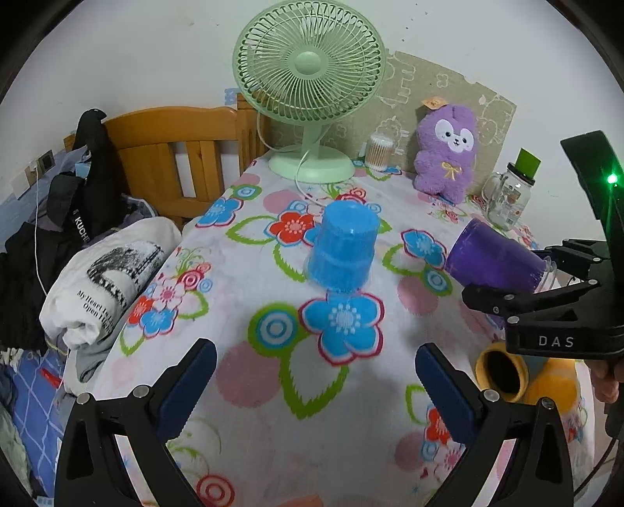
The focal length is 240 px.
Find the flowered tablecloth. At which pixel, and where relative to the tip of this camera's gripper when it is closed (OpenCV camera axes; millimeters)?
(254, 370), offset (-51, 49, 57)

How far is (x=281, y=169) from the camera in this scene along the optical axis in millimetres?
417

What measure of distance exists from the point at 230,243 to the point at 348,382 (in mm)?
211

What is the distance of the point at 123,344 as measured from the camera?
0.176 m

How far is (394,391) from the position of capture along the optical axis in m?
0.185

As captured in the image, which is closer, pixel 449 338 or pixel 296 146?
pixel 449 338

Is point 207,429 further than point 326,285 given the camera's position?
No

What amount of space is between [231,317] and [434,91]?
0.568 meters

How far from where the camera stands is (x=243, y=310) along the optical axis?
0.226 metres

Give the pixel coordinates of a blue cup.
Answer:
[343, 249]

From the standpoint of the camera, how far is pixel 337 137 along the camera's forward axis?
49.5 cm

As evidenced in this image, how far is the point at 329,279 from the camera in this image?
0.778 ft

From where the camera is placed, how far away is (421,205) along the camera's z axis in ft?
1.333

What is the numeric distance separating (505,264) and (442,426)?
14.9cm

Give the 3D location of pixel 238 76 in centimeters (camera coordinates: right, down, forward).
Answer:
(-11.1, -28.8, 25.2)

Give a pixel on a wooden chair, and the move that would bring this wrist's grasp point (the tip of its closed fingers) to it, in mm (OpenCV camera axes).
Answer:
[151,170], offset (-514, -355, 446)

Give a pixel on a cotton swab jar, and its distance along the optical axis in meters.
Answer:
(380, 152), 0.453 meters

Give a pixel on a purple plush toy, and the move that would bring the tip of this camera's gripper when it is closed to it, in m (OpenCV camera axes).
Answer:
(448, 152), offset (0.263, -0.270, 0.243)

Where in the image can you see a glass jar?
(507, 199)

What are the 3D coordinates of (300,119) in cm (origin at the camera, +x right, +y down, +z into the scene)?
(-2.1, -23.6, 31.5)

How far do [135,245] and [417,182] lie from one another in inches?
23.80

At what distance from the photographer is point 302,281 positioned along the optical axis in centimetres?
25.9

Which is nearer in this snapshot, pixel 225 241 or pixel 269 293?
pixel 269 293
